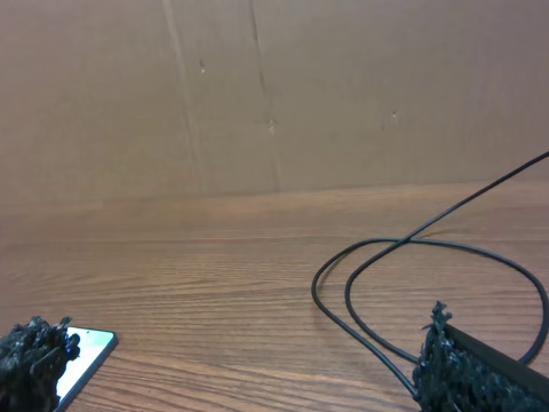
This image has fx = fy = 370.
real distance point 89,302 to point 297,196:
354 millimetres.
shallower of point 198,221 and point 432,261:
Point 432,261.
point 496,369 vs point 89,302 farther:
Point 89,302.
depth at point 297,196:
630 millimetres.
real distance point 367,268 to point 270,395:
188 millimetres.
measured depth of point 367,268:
426 millimetres.
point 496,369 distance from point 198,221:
557 millimetres.
